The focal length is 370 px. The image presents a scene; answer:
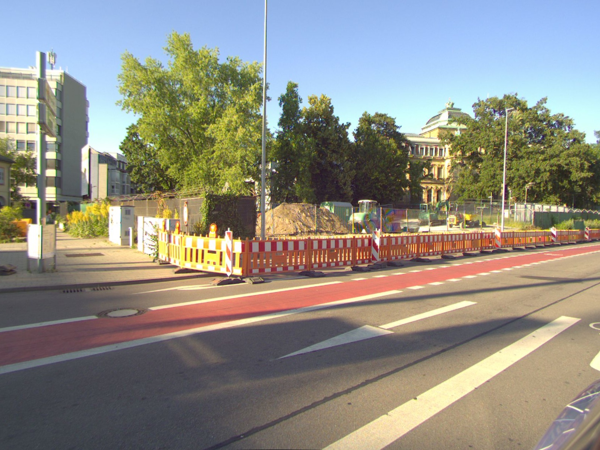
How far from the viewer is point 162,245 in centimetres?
1189

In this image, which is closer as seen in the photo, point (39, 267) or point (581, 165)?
point (39, 267)

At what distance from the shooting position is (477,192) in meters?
74.1

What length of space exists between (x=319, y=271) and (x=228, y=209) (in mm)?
6564

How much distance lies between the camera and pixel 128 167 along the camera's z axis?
4827 cm

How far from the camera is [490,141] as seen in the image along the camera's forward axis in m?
65.1

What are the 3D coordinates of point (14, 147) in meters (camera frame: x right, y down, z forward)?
(-53.34, -13.99, 66.63)

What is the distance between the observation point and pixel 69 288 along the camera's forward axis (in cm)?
833

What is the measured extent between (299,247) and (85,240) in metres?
13.7

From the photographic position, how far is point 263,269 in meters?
10.2

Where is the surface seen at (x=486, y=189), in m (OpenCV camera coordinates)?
(34.50, -6.42, 70.99)

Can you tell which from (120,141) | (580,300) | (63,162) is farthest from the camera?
(63,162)

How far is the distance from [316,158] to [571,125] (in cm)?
4792

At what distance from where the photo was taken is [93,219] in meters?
24.4

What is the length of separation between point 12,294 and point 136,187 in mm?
42824

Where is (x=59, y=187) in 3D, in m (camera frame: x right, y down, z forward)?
(-46.54, -7.03, 69.58)

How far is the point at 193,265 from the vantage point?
10491mm

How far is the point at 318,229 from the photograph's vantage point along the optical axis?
964 inches

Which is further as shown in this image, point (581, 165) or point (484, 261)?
point (581, 165)

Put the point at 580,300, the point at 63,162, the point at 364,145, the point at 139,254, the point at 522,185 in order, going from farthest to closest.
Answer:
the point at 63,162 → the point at 522,185 → the point at 364,145 → the point at 139,254 → the point at 580,300

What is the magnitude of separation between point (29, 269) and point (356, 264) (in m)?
9.65

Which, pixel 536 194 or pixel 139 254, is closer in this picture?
pixel 139 254

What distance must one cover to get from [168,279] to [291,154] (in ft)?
129
